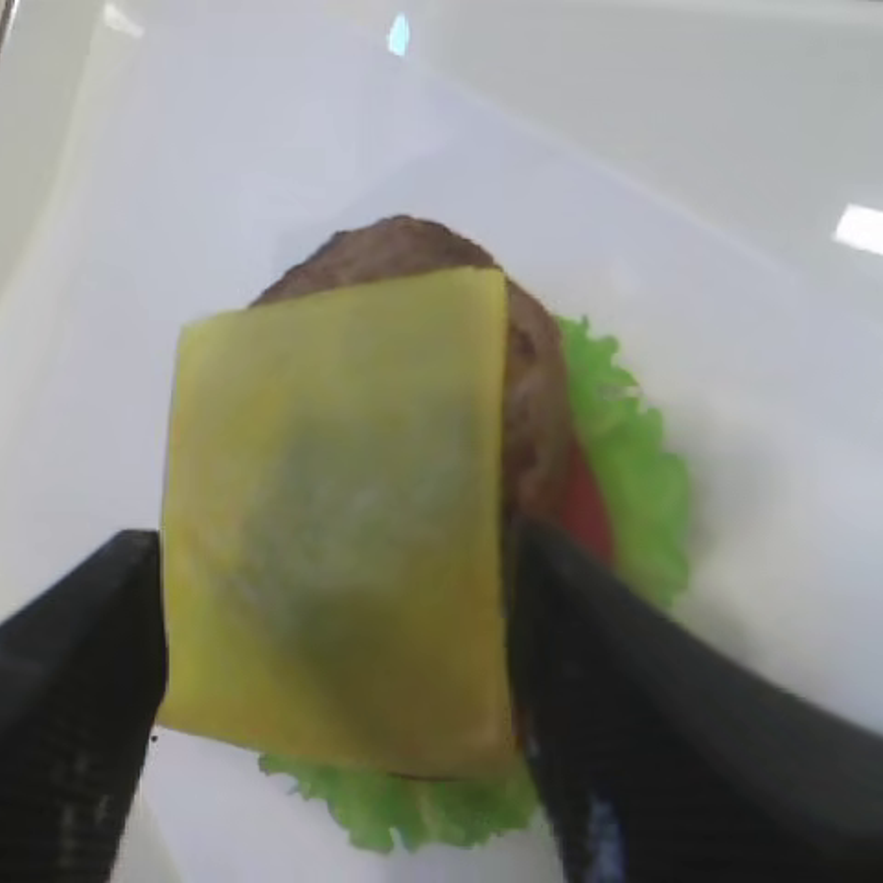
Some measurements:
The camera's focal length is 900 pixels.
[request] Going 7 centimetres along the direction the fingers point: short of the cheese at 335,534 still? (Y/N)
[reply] N
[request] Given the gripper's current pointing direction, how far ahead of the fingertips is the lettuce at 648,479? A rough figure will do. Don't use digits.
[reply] three centimetres
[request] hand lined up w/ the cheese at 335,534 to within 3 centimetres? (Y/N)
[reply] Y
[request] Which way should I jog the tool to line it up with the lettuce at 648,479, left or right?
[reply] right
